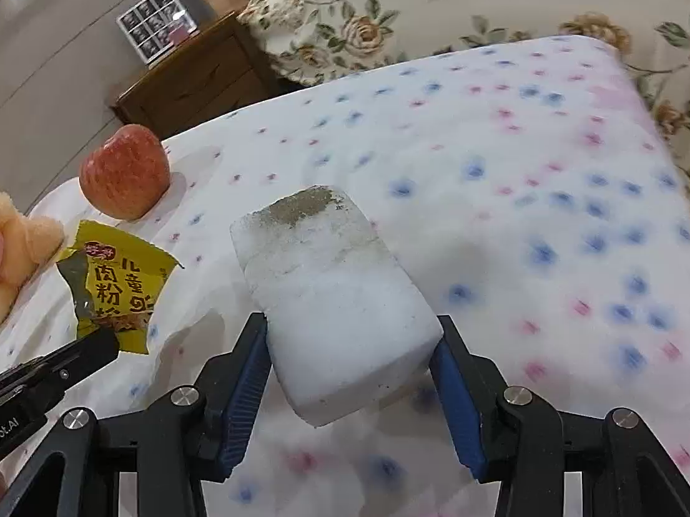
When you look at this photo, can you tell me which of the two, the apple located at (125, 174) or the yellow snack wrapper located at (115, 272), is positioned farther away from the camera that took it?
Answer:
My answer is the apple.
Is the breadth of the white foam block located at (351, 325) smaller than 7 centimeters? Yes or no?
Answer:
yes
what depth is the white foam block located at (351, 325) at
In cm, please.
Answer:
The depth is 10.2 centimeters.
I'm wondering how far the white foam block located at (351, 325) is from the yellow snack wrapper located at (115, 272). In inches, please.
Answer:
They're about 4.9 inches apart.
